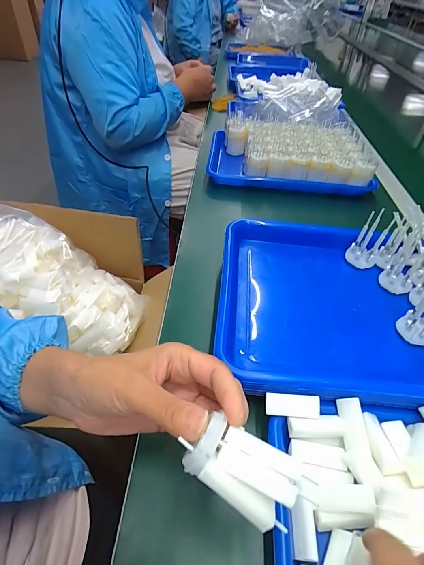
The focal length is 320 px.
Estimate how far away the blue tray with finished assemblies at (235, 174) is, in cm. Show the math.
Edge pixels: (212, 139), (375, 190)
Real size ≈ 36.3 cm
Apparent size = √((375 - 212)² + (190 - 139)²) = 171 px
Depth = focal length × real size / apparent size = 320 × 36.3 / 171 = 67.9 cm
